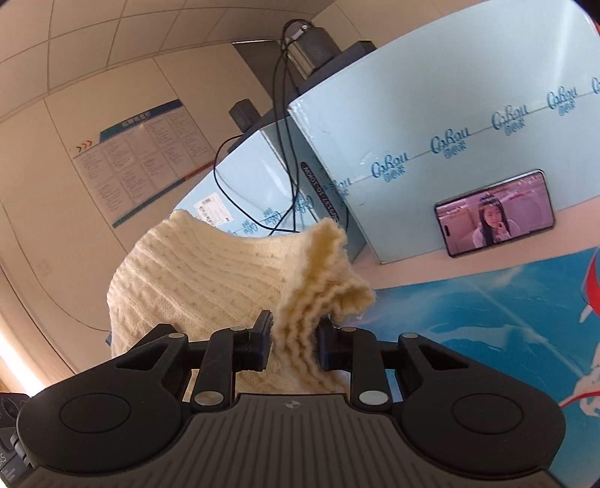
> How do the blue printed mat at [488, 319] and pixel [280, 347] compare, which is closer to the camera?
pixel [280, 347]
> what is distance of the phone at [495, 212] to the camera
28.2 centimetres
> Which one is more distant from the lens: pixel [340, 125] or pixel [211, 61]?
pixel [211, 61]
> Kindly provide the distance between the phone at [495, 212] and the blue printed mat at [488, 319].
14.7 centimetres
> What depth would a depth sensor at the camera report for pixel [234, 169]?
50.7 centimetres
